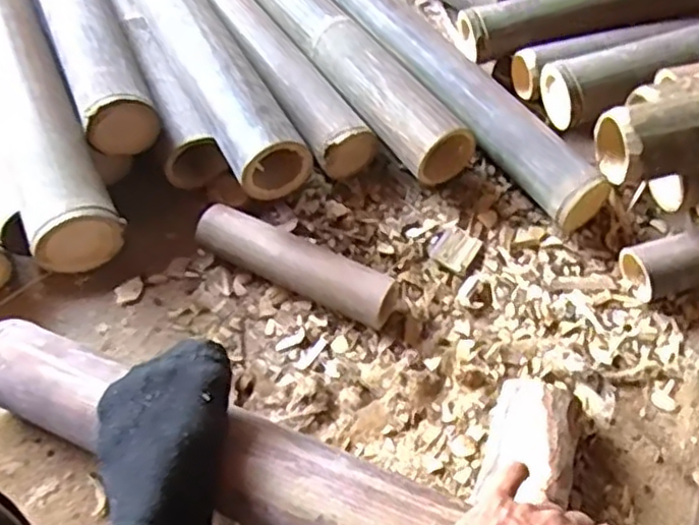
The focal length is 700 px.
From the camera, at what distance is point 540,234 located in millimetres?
744

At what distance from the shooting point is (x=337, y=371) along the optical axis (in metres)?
0.687

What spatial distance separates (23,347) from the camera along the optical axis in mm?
663

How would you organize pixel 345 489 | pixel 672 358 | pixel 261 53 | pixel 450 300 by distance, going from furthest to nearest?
1. pixel 261 53
2. pixel 450 300
3. pixel 672 358
4. pixel 345 489

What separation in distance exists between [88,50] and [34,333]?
305 millimetres

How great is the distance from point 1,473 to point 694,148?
66.8 cm

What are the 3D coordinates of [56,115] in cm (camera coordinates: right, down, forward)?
(-29.7, -15.0, 72.4)

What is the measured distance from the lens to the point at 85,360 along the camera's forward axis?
639mm

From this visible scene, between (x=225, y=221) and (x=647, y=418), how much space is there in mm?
458

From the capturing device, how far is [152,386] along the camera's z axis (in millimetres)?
551

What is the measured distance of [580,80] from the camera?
27.47 inches

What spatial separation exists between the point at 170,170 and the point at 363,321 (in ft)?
0.918

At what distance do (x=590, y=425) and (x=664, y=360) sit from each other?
108 millimetres

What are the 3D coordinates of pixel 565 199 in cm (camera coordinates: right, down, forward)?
(22.1, -6.4, 69.6)

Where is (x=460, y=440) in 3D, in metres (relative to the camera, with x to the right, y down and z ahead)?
(0.102, 0.161, 0.640)

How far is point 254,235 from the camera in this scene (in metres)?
0.727

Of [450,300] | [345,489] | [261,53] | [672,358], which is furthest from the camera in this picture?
[261,53]

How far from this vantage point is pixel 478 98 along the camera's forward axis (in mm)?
760

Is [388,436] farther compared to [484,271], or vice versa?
[484,271]

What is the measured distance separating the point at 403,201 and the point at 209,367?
331mm

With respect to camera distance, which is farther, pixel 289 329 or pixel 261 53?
pixel 261 53

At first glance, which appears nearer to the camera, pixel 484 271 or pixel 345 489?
pixel 345 489

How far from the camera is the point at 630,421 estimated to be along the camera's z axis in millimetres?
598
